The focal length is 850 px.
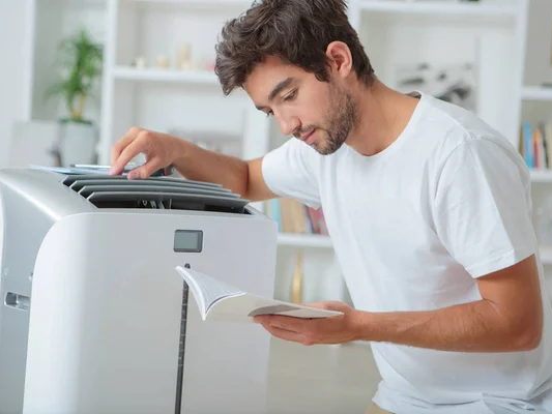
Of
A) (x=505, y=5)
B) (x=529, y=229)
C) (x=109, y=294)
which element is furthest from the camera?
(x=505, y=5)

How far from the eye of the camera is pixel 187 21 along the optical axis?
4.26 metres

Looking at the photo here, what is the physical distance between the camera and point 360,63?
164 cm

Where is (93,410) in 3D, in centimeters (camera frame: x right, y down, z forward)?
(-26, 29, 123)

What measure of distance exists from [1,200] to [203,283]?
400mm

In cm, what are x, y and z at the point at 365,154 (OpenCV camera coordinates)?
(17, -10, 164)

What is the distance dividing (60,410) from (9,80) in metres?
3.61

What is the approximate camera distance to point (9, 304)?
132 cm

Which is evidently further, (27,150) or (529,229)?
(27,150)

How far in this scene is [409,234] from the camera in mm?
1556

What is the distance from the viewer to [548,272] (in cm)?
405

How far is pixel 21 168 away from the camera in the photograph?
1402mm

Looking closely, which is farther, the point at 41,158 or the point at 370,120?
the point at 41,158

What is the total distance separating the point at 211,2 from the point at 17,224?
9.43 ft

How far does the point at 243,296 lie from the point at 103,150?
3.06 meters

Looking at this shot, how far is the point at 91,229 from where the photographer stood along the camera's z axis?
3.89ft

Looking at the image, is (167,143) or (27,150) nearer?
(167,143)

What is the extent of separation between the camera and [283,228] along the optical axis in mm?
3982

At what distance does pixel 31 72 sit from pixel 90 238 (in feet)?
10.3

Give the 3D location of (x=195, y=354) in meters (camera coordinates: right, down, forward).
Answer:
(-0.12, 0.23, 1.30)

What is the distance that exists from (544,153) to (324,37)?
2.48 meters

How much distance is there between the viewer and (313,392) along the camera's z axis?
2889mm

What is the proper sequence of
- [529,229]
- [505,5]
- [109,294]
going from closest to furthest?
[109,294] → [529,229] → [505,5]
